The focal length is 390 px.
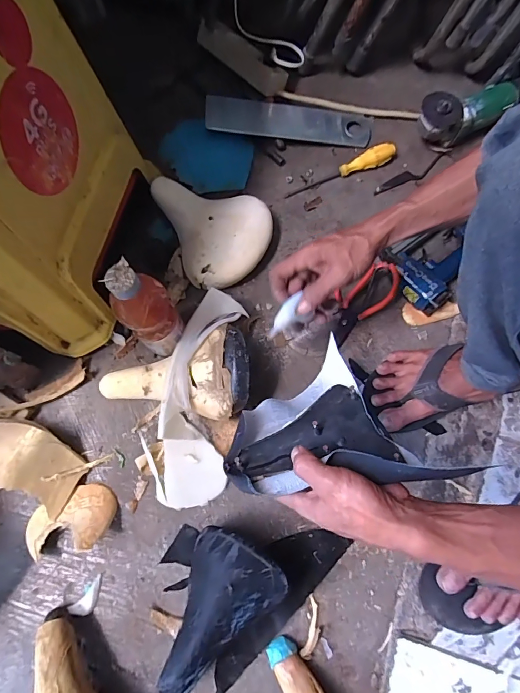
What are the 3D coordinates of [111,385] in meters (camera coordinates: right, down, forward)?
(-0.218, 0.058, 0.566)

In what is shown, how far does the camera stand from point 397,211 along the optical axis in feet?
1.436

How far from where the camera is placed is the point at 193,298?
656 mm

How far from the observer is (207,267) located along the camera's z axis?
2.024 feet

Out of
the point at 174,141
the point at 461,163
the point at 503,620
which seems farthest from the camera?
the point at 174,141

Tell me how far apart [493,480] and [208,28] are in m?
0.935

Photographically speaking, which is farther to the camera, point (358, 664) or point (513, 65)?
point (513, 65)

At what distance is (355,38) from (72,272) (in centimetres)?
66.9

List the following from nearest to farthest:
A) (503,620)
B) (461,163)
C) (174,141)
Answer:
(461,163)
(503,620)
(174,141)

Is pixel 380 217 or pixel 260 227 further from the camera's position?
pixel 260 227

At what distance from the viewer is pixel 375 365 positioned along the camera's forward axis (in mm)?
625

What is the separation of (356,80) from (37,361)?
80.6 centimetres

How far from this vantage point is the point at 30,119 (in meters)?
0.396

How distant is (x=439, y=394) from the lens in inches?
21.83

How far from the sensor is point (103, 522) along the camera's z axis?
0.526 metres

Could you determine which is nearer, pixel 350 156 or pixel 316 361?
pixel 316 361

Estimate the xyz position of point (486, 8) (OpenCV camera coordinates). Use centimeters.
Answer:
(38.8, -58.1, 67.4)

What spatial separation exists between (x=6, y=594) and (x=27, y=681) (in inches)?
4.30

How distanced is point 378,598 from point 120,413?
458 mm

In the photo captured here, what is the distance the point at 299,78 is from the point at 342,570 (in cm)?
87.8

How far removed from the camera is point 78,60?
449 mm

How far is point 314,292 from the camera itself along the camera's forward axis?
441mm

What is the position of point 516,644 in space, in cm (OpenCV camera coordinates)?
(33.5, 39.0, 50.2)
